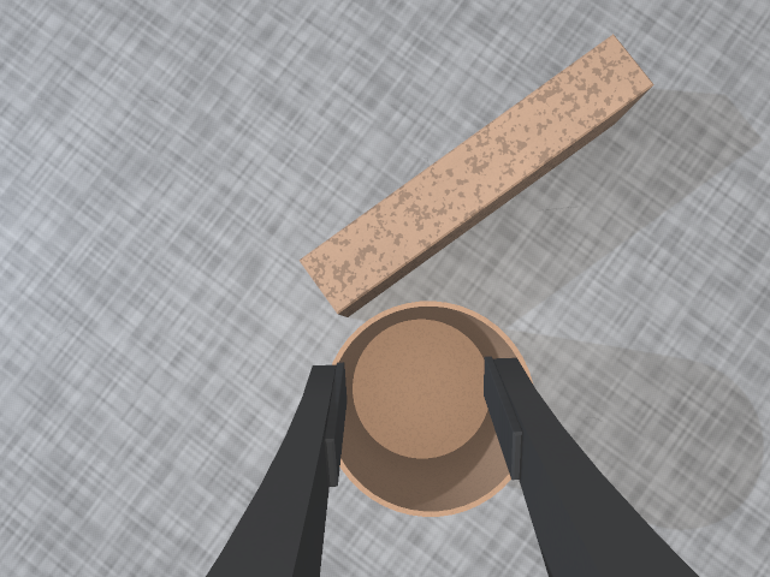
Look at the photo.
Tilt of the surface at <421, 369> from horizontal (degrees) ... 0
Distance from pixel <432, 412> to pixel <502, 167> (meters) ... 0.11
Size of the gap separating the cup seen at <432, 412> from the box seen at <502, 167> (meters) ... 0.01
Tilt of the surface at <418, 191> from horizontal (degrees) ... 0
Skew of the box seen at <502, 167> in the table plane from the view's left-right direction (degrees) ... 36
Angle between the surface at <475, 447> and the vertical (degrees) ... 3
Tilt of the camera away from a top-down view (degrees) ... 5
